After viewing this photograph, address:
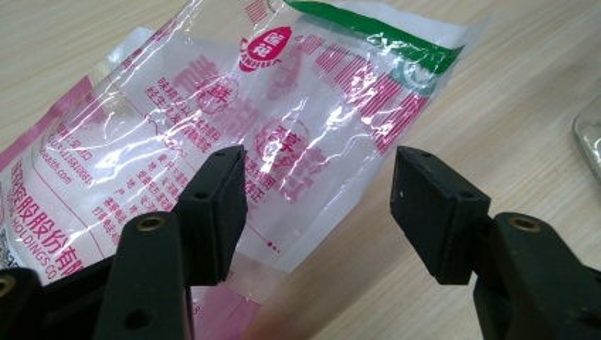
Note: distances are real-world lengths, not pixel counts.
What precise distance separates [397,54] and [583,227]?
113mm

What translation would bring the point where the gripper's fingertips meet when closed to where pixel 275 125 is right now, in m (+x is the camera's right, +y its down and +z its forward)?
(-0.019, -0.024, 0.002)

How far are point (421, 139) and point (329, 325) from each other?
103 millimetres

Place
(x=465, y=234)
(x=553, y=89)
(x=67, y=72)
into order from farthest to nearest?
(x=67, y=72) > (x=553, y=89) > (x=465, y=234)

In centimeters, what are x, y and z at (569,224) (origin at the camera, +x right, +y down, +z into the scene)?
(12.0, 2.4, 13.6)

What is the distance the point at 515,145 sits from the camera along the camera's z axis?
157 mm

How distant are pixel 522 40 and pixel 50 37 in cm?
33.6

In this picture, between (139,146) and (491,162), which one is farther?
(491,162)

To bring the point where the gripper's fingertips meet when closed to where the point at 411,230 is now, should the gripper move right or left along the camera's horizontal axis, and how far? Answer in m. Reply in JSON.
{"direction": "right", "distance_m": 0.024}

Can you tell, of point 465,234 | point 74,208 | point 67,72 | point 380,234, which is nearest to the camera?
point 465,234

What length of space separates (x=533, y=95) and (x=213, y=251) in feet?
0.625

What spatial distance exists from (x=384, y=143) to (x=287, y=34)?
7.0 cm

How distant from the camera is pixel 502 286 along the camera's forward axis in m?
0.066

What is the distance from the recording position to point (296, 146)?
110 millimetres

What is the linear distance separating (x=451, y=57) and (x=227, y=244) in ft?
0.335

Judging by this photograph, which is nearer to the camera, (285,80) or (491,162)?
(285,80)

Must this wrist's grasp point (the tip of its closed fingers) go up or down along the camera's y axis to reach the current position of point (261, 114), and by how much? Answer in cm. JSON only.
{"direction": "up", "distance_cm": 3.0}

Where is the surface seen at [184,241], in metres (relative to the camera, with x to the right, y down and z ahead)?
(-0.027, 0.017, 0.072)

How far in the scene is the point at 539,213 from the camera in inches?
5.49

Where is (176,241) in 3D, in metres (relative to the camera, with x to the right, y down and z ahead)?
(-0.025, 0.015, 0.062)

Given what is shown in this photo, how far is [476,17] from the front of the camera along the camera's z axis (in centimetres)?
20.5

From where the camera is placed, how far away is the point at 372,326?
0.124 m

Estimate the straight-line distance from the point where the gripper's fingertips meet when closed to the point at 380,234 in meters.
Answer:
0.044

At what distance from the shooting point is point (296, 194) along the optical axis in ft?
0.349

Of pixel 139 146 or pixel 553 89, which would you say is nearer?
pixel 139 146

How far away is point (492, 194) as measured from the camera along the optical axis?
0.146m

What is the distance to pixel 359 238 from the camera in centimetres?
14.1
